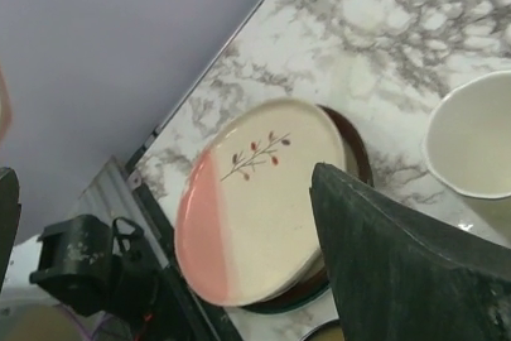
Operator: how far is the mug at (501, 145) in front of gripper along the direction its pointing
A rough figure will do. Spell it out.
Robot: ten centimetres
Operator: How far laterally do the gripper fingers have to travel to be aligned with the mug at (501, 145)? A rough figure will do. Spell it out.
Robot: twenty-one centimetres to the right
